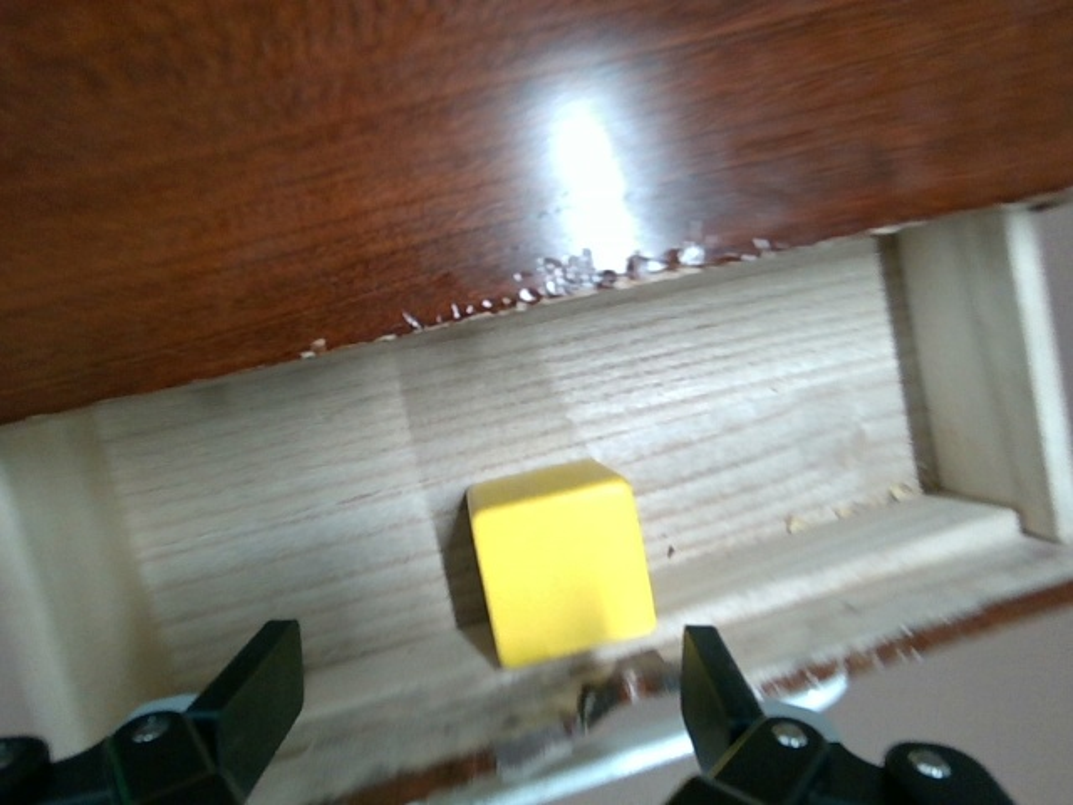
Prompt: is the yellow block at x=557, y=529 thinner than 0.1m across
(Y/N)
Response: Y

